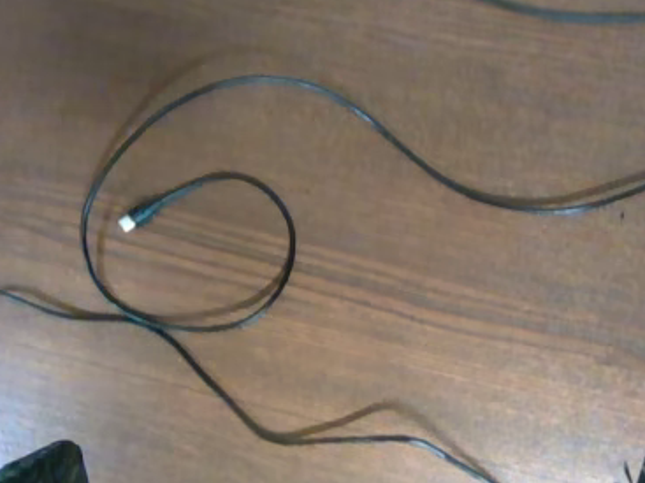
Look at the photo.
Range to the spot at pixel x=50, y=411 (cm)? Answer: Approximately 36.5cm.
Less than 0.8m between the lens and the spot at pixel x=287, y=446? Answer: Yes.
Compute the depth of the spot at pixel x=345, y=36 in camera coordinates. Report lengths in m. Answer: Approximately 0.369m.
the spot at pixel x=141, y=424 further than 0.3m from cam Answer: Yes.
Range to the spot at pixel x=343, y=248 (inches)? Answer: Approximately 13.8in.
